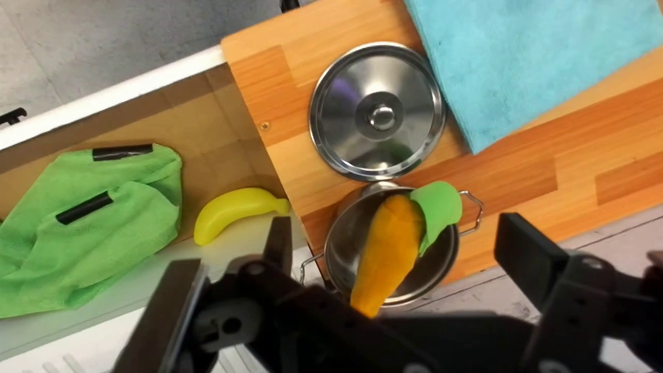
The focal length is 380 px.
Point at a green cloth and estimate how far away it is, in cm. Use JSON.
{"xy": [119, 228], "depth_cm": 32.6}
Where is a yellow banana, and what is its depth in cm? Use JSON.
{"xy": [235, 210], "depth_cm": 36.7}
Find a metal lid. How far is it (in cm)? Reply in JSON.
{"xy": [380, 98], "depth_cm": 26.2}
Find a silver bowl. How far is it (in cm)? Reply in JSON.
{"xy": [437, 264], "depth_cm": 28.4}
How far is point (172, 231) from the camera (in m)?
0.349
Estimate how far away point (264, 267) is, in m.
0.112
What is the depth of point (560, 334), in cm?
7.9
